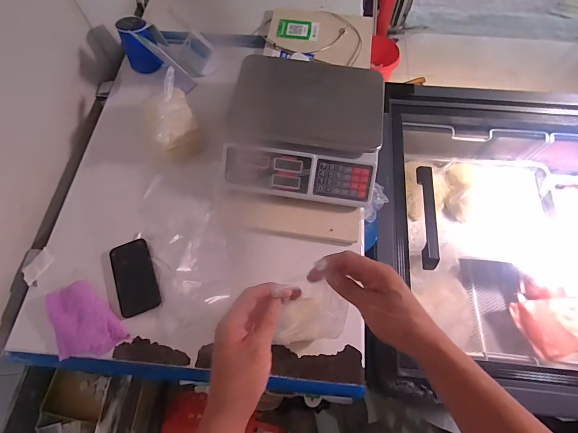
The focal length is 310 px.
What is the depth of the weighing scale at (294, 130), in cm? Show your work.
Opposite edges: (226, 118), (382, 141)
Actual size parallel to the image plane ≈ 34.8 cm
Size in pixels = √((382 − 226)² + (141 − 118)²) = 158 px
Distance from the camera = focal length × actual size / size in pixels = 310 × 34.8 / 158 = 68.3 cm
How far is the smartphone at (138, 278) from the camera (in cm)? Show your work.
Opposite edges: (128, 242), (143, 313)
Actual size parallel to the image plane ≈ 14.7 cm
Size in pixels = √((143 − 128)² + (313 − 242)²) = 73 px
Distance from the camera = focal length × actual size / size in pixels = 310 × 14.7 / 73 = 62.4 cm
